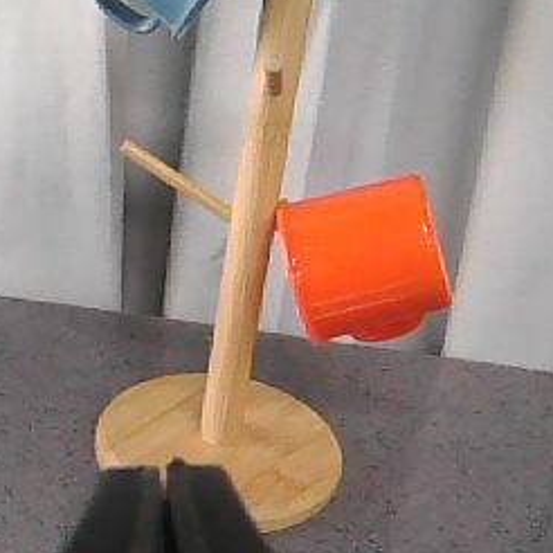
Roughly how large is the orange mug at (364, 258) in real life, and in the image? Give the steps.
True size ≈ 7.2 cm
Opposite edges: (348, 190), (383, 338)
Size in pixels = √((383 - 348)² + (338 - 190)²) = 152 px
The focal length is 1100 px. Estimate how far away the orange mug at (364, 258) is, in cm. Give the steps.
Distance from the camera = focal length · true size / size in pixels = 1100 · 7.2 / 152 = 52.1 cm
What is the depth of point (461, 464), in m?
0.604
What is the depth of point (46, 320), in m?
0.703
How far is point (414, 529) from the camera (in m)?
0.550
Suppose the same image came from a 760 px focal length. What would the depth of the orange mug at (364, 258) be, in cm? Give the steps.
Distance from the camera = focal length · true size / size in pixels = 760 · 7.2 / 152 = 36.0 cm
